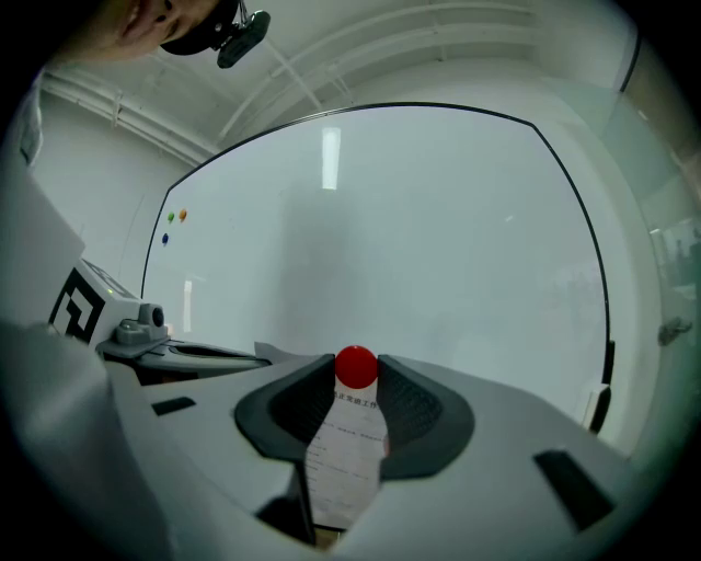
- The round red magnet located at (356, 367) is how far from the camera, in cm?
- 10.9 cm
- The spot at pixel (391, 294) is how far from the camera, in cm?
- 19.0 cm
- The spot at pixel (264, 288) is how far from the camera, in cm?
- 21.8 cm
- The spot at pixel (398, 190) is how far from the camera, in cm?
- 20.7 cm
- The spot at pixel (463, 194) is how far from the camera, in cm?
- 19.1 cm
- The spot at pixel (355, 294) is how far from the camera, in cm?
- 19.7 cm
